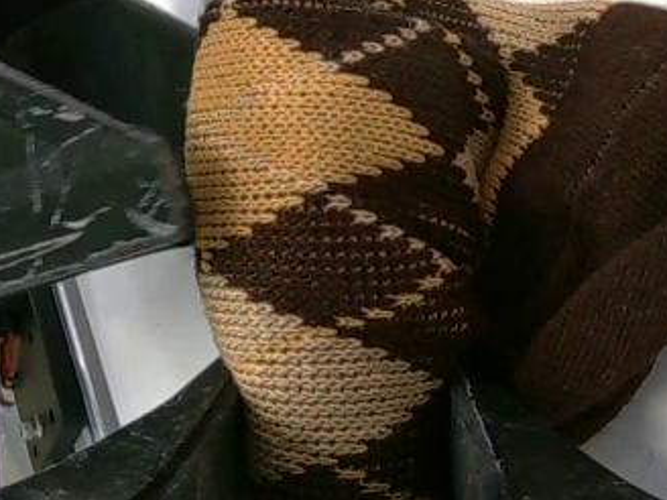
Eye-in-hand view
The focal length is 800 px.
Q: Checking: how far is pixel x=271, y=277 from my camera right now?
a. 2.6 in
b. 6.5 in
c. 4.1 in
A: c.
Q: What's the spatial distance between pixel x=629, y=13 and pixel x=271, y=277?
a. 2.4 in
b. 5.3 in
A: a.
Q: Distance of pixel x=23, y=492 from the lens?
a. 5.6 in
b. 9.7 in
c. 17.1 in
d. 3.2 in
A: d.
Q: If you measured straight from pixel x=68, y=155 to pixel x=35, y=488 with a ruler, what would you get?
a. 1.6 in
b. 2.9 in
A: a.
